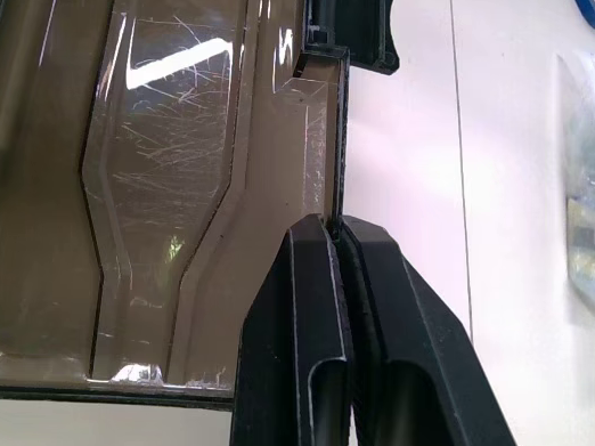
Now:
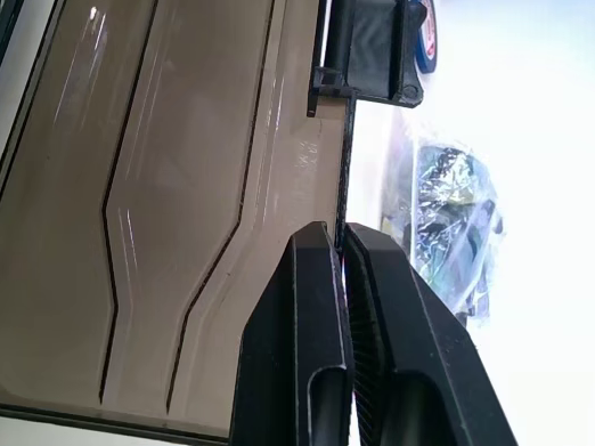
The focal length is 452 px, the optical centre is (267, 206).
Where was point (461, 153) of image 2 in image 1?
out of view
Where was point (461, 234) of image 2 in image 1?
out of view
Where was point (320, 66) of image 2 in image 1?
moved
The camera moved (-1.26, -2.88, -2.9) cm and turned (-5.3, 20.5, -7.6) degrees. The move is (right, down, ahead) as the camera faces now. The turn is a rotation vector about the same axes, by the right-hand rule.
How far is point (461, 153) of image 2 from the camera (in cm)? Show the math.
In image 1: out of view, so can't triangulate
Depth ≈ 46.0 cm
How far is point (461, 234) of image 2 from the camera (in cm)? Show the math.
In image 1: out of view, so can't triangulate
Depth ≈ 45.9 cm
